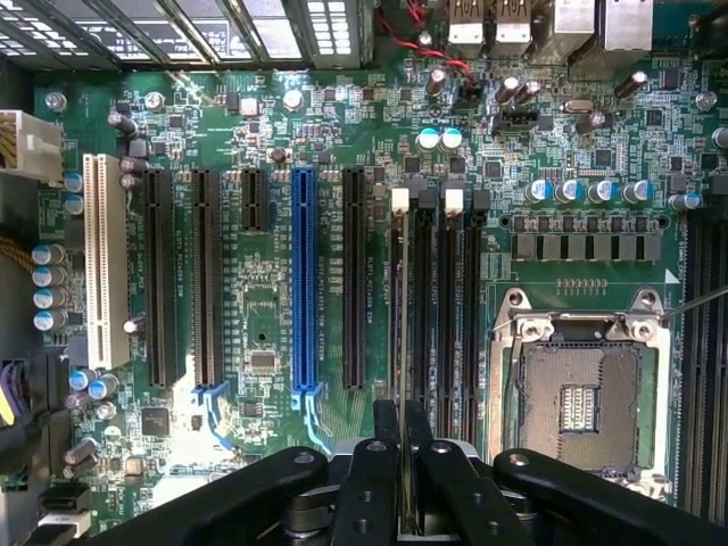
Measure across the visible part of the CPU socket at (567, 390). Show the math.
Actual size ≈ 7.7 cm
Endpoints: (488, 389), (667, 392)
Size in the image = √((667 − 488)² + (392 − 389)²) = 179 px
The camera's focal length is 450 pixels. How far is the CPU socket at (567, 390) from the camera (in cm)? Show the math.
Distance from the camera = focal length × actual size / size in the image = 450 × 7.7 / 179 = 19.4 cm
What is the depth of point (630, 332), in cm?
18.3
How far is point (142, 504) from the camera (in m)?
0.197
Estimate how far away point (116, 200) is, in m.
0.181
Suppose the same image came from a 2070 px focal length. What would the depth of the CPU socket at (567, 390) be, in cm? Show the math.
Distance from the camera = focal length × actual size / size in the image = 2070 × 7.7 / 179 = 89.0 cm
